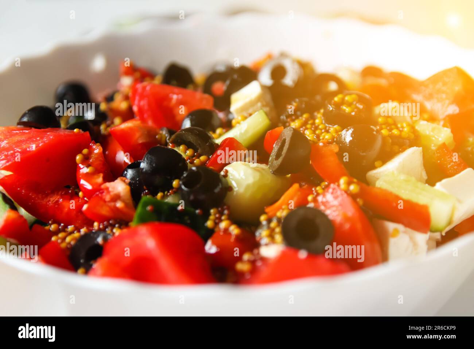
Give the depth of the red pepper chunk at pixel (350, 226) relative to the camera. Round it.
22 centimetres
